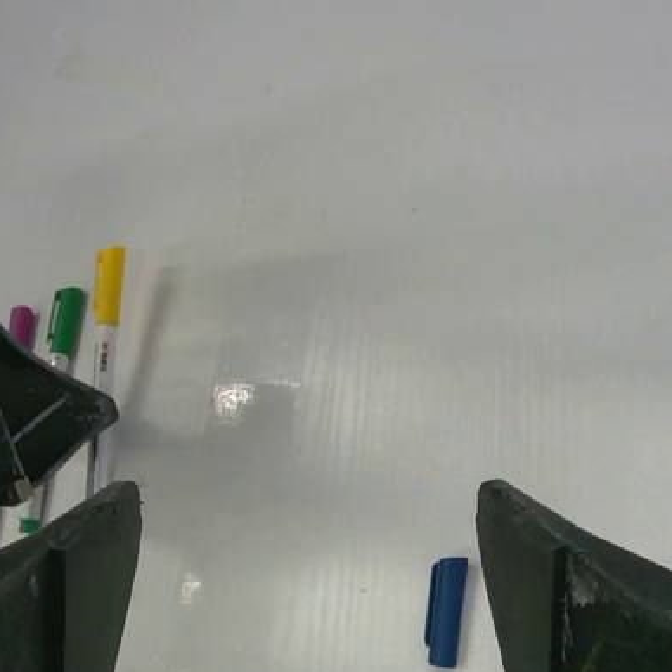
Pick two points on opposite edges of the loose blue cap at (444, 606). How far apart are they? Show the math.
Physical span ≈ 4.2 cm
Edge pixels: (438, 667), (450, 556)
Span in the image = √((450 − 438)² + (667 − 556)²) = 112 px
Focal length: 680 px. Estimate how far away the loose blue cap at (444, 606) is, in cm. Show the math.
Depth = focal length × physical span / span in the image = 680 × 4.2 / 112 = 25.5 cm
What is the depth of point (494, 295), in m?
0.294
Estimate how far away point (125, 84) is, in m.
0.431
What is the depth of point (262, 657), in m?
0.291
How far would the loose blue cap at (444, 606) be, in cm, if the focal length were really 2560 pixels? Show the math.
Depth = focal length × physical span / span in the image = 2560 × 4.2 / 112 = 96.0 cm
